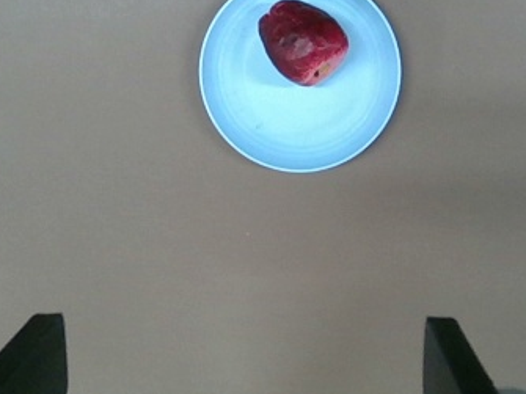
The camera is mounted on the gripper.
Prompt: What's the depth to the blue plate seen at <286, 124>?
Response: About 63.0 centimeters

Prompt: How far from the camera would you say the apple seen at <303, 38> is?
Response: About 55.1 centimeters

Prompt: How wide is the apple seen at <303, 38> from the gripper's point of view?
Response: About 8.3 centimeters

